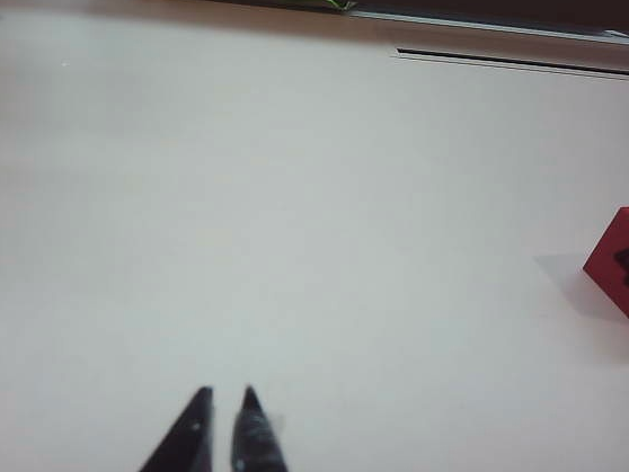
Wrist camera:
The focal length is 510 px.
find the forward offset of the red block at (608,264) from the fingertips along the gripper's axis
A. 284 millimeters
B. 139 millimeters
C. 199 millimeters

C

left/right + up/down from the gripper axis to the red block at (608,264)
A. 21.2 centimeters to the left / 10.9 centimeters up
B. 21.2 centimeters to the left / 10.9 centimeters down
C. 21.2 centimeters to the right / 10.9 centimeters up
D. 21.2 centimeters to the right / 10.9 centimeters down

D

